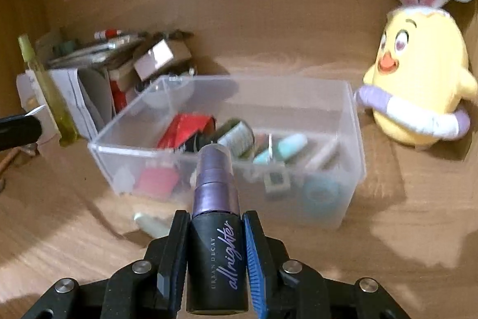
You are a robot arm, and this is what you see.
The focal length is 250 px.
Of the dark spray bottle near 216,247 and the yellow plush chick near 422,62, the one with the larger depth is the yellow plush chick.
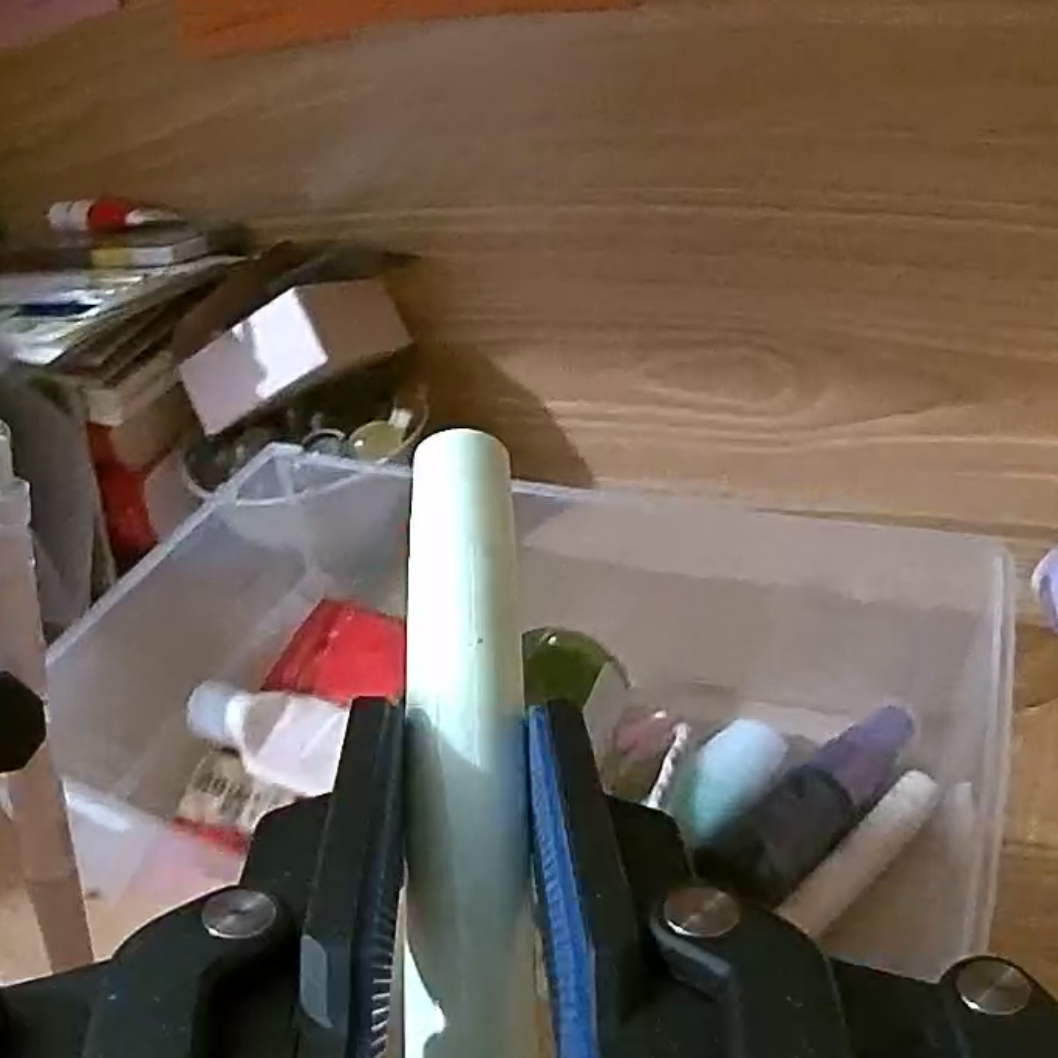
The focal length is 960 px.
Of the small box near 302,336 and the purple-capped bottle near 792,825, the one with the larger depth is the small box.
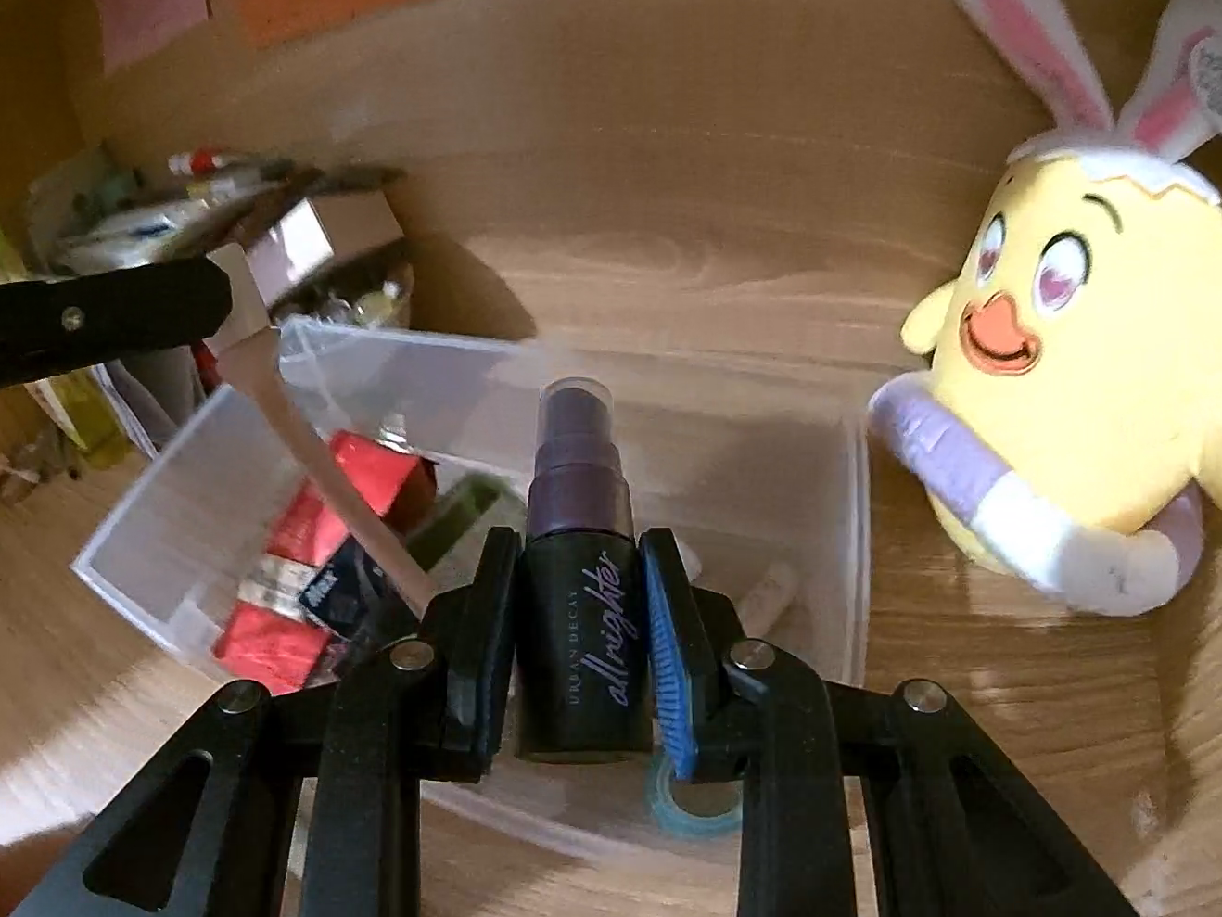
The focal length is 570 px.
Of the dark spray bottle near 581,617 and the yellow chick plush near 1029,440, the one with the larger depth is the yellow chick plush.
